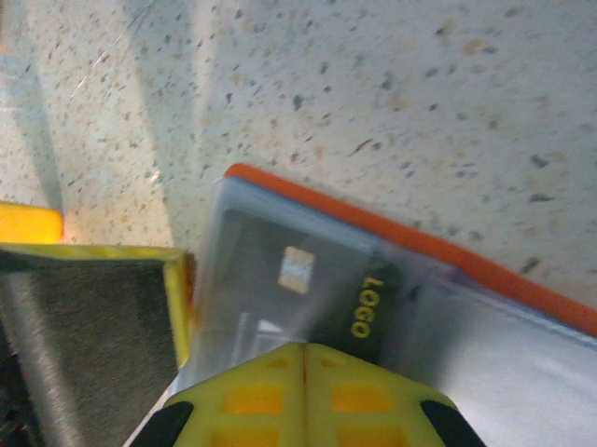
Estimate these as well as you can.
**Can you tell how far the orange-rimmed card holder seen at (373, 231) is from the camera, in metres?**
I'd say 0.096 m.

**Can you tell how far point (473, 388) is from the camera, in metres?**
I'd say 0.084 m.

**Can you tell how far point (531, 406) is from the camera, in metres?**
I'd say 0.078 m.

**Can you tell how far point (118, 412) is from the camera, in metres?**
I'd say 0.091 m.

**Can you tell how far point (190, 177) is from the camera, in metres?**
I'd say 0.133 m.

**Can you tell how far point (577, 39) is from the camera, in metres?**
I'd say 0.071 m.

